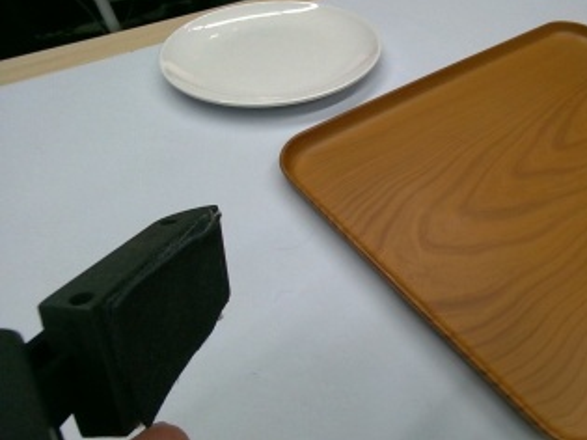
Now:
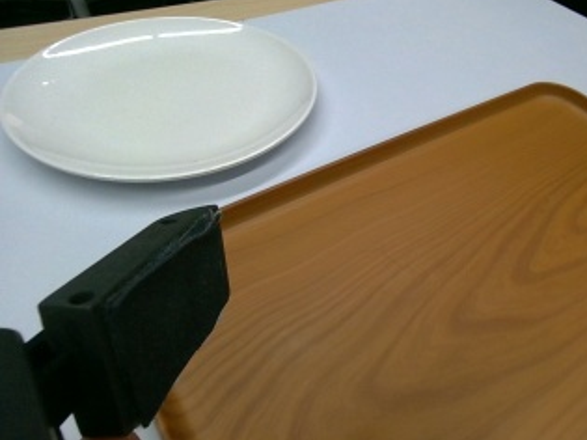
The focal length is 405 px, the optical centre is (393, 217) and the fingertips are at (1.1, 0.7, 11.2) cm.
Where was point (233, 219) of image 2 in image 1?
[328, 131]
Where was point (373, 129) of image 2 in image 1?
[426, 65]
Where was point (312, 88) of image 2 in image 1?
[377, 44]
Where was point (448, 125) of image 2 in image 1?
[484, 57]
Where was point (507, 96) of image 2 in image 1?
[528, 33]
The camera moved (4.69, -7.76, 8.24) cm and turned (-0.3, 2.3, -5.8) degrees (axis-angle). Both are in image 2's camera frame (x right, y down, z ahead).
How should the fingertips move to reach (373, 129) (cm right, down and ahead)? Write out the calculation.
In image 1: (426, 65)
Lens distortion: small
Without the rotation = (426, 65) rotated by (0.3, -2.3, 5.8) degrees = (425, 66)
Parallax in y = 66 − 129 = -63 px
Pixels from centre = 66 − 217 = -151 px
Depth = (focal length × move down − pixels from centre × move ahead) ÷ parallax = (405 × (-7.76) − (-151) × 8.24) ÷ (-63) = (-3142.8 − (-1244.24)) ÷ (-63) = -1898.56 ÷ (-63) = 30.1 cm
Right of the camera = (x − centre x) × depth ÷ focal length = (373 − 393) × 30.1 ÷ 405 = -1.5 cm
Down from the camera = (y − centre y) × depth ÷ focal length = (129 − 217) × 30.1 ÷ 405 = -6.5 cm
From the fingertips = (right, down, depth) − fingertips = (-1.5, -6.5, 30.1) − (1.1, 0.7, 11.2) = (-2.6, -7.2, 18.9) cm
Is that point where the fingertips would close? no
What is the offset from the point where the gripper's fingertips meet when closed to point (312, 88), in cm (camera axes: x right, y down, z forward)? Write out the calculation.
In image 1: (377, 44)
Lens distortion: small
Without the rotation = (377, 44) rotated by (0.3, -2.3, 5.8) degrees = (378, 40)
Parallax in x = 378 − 312 = 66 px
Pixels from centre = 378 − 393 = -15 px
Depth = (focal length × move right − pixels from centre × move ahead) ÷ parallax = (405 × 4.69 − (-15) × 8.24) ÷ 66 = (1899.45 − (-123.6)) ÷ 66 = 2023.05 ÷ 66 = 30.7 cm
Right of the camera = (x − centre x) × depth ÷ focal length = (312 − 393) × 30.7 ÷ 405 = -6.1 cm
Down from the camera = (y − centre y) × depth ÷ focal length = (88 − 217) × 30.7 ÷ 405 = -9.8 cm
From the fingertips = (right, down, depth) − fingertips = (-6.1, -9.8, 30.7) − (1.1, 0.7, 11.2) = (-7.2, -10.5, 19.5) cm
Is that point where the fingertips would close? no
